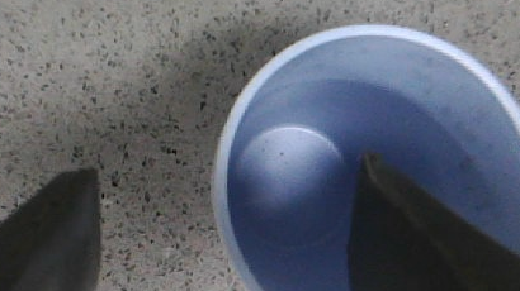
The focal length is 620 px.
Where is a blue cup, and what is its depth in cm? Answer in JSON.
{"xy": [390, 91], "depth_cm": 19.2}
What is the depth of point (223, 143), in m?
0.145
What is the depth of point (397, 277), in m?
0.095
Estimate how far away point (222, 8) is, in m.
0.260
